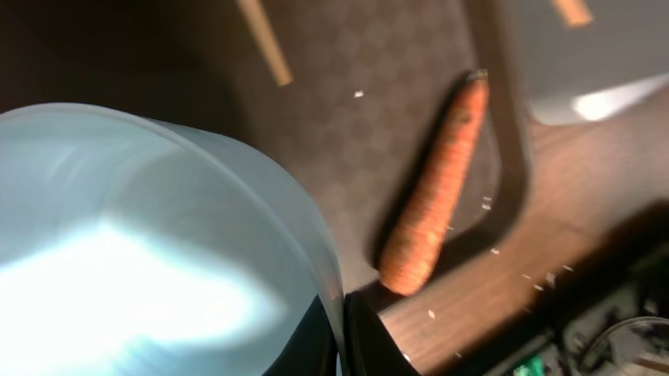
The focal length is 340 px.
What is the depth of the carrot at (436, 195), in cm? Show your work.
Actual size ≈ 12.7 cm
Edges: (394, 291), (486, 83)
Size in pixels = sqrt((486 - 394)^2 + (291 - 83)^2) = 227 px
Depth = focal length * actual size / size in pixels = 340 * 12.7 / 227 = 19.0 cm
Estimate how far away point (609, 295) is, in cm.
24.0
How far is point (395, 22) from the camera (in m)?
0.18
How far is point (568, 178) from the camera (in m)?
0.24
